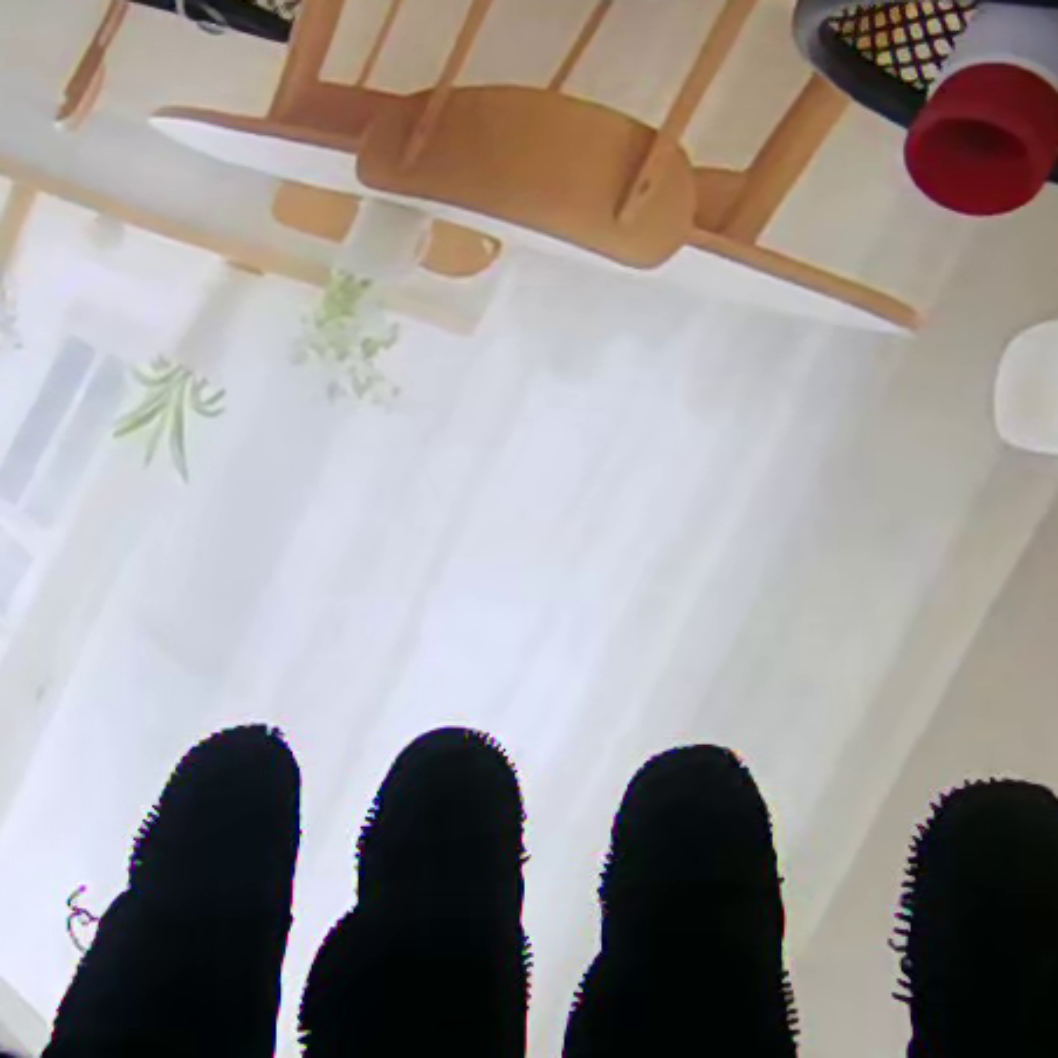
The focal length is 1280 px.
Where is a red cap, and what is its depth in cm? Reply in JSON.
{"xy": [988, 127], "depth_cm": 12.7}
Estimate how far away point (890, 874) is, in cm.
41.1
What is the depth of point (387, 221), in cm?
56.1
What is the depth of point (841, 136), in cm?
46.0
